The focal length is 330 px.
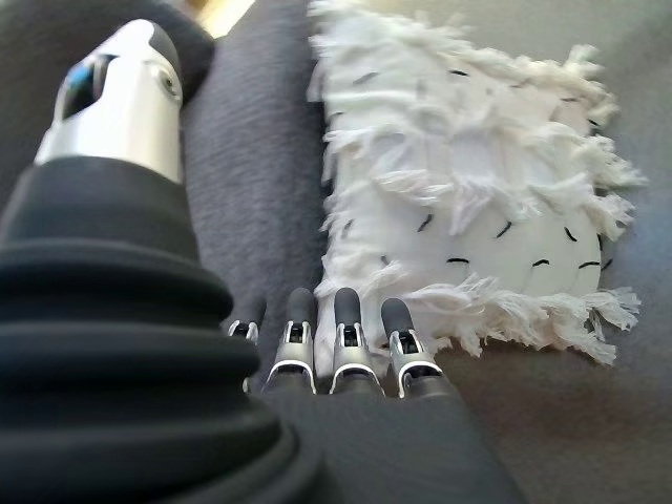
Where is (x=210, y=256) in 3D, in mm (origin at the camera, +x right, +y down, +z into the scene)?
(-135, 28, 444)

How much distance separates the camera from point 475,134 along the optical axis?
336mm

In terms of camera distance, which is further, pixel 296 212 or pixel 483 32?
pixel 483 32

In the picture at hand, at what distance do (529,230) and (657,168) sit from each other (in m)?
0.238

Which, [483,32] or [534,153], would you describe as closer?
[534,153]

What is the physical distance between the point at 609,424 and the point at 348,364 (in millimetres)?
514

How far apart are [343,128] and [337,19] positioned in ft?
0.452

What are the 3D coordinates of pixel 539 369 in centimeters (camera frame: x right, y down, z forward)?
(33.4, 19.4, 49.0)

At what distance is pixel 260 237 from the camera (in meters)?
0.387

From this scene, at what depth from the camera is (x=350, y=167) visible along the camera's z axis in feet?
1.175

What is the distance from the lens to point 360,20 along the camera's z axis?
383 millimetres

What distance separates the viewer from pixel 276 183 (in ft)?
1.284

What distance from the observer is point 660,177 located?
1.355 feet

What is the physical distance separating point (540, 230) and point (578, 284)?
3.69 inches

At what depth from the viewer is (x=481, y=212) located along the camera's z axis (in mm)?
321

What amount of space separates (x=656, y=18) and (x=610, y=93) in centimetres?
10.2

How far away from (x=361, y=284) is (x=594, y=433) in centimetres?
39.9

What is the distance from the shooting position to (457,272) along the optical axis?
31.5 centimetres

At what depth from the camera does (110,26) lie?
0.505 m

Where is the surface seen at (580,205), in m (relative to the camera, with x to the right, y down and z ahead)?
(0.298, -0.034, 0.370)
